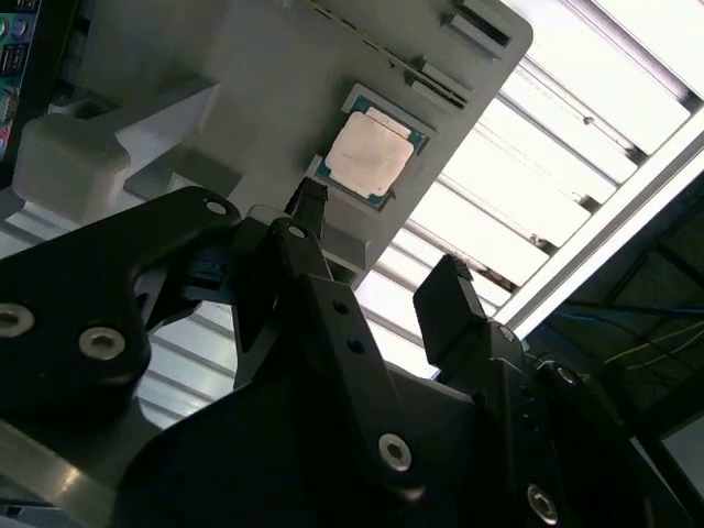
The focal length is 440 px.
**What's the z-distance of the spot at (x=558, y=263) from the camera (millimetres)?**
315

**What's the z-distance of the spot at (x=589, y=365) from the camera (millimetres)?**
1374

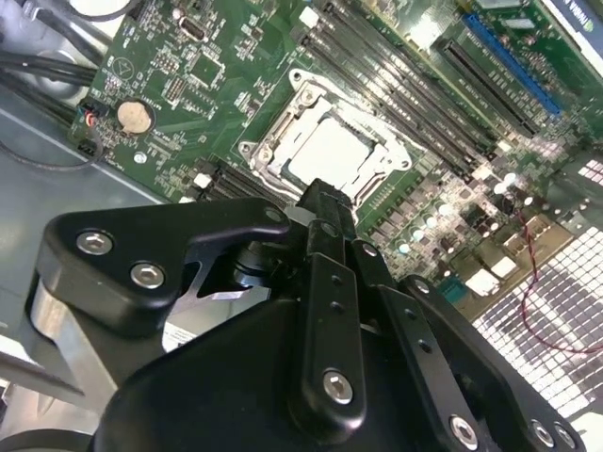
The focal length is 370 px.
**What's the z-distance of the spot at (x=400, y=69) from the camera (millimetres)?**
229

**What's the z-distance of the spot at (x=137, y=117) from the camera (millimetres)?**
230

